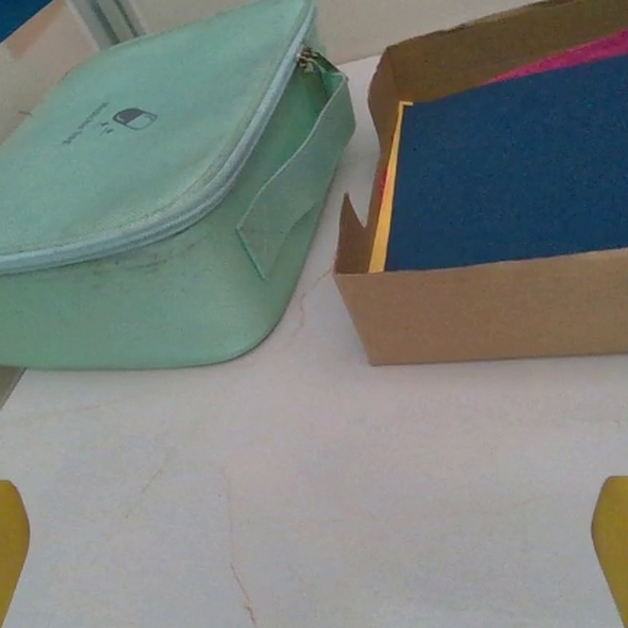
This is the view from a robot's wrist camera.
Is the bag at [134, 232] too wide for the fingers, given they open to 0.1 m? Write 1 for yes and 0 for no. 1
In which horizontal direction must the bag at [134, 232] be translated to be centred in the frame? right
